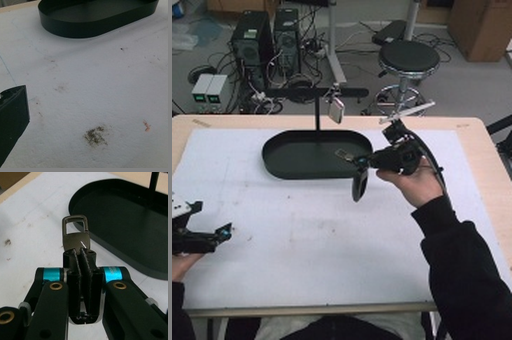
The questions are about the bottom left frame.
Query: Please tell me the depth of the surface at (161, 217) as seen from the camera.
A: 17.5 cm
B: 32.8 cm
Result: B: 32.8 cm
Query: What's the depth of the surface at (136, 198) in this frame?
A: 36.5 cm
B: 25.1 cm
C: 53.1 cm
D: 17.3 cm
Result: A: 36.5 cm
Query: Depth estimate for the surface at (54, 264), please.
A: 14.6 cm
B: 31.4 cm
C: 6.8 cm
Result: B: 31.4 cm
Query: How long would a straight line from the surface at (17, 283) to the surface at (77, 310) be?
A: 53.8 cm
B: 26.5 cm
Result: B: 26.5 cm
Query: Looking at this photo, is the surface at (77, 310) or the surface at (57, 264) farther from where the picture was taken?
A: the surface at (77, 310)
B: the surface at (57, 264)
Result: B: the surface at (57, 264)
